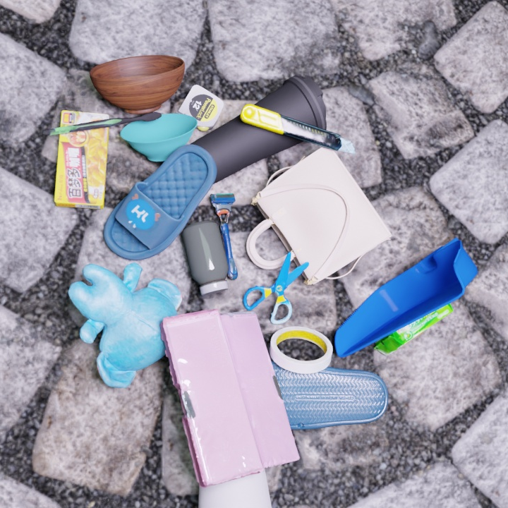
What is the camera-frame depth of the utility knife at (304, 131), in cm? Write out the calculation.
Opposite edges: (241, 111), (354, 149)
Physical size across the view ≈ 18.0 cm
Size in the image = √((354 − 241)² + (149 − 111)²) = 119 px
Focal length ≈ 650 px
Distance = focal length × physical size ÷ size in the image = 650 × 18.0 ÷ 119 = 98.3 cm
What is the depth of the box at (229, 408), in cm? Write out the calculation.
Opposite edges: (209, 310), (249, 475)
Physical size across the view ≈ 23.8 cm
Size in the image = √((249 − 209)² + (475 − 310)²) = 170 px
Distance = focal length × physical size ÷ size in the image = 650 × 23.8 ÷ 170 = 91.0 cm
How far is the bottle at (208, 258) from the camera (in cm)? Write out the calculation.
Opposite edges: (199, 222), (215, 292)
Physical size across the view ≈ 11.1 cm
Size in the image = √((215 − 199)² + (292 − 222)²) = 72 px
Distance = focal length × physical size ÷ size in the image = 650 × 11.1 ÷ 72 = 100.2 cm
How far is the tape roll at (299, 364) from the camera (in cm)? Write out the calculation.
Opposite edges: (269, 350), (333, 350)
Physical size across the view ≈ 9.7 cm
Size in the image = 333 − 269 = 64 px
Distance = focal length × physical size ÷ size in the image = 650 × 9.7 ÷ 64 = 98.5 cm
